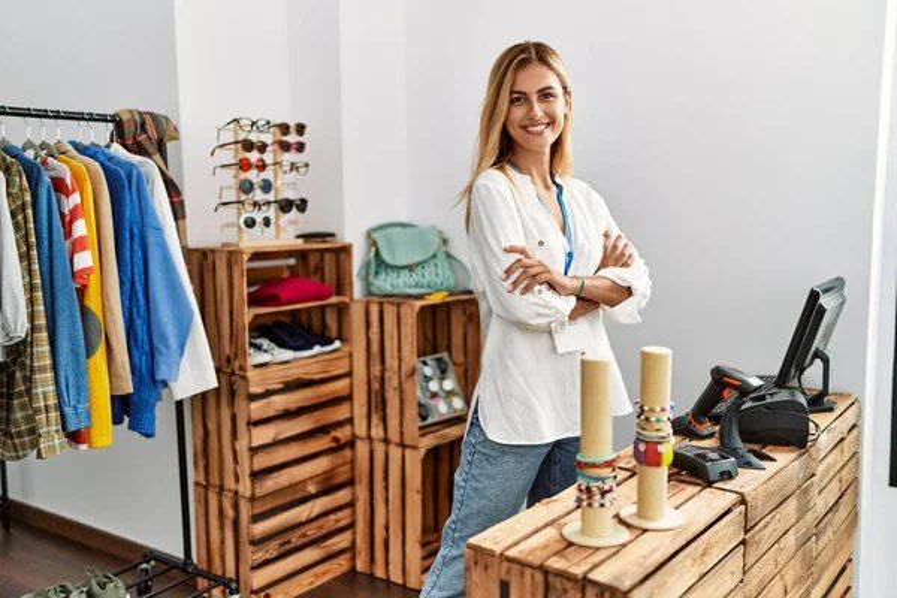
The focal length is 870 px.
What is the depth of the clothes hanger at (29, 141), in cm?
254.9
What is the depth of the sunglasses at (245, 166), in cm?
296.3
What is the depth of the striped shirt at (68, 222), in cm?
242.6
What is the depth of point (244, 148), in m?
2.96
